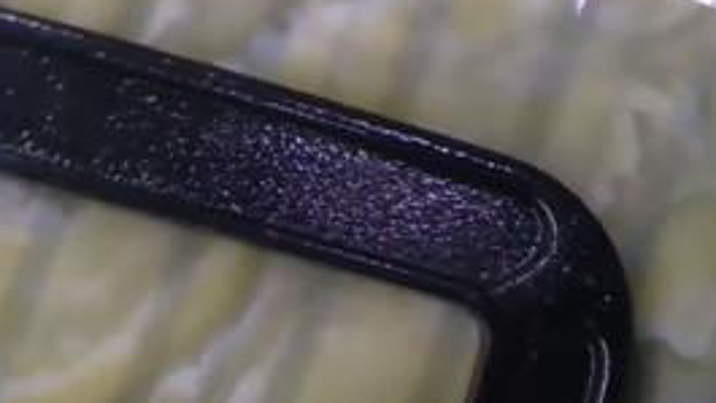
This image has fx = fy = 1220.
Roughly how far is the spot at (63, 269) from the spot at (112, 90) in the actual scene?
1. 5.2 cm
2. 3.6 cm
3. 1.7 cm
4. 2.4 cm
1.
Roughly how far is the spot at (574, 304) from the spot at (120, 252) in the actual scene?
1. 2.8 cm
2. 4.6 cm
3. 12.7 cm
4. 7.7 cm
3.
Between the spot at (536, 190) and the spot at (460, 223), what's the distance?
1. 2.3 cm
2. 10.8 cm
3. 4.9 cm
1.
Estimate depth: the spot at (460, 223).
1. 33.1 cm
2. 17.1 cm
1.
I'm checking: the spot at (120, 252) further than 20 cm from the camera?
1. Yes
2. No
1.
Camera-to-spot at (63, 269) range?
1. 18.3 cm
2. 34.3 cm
2.
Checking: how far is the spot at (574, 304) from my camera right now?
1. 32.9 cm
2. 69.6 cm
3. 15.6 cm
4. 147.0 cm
1.
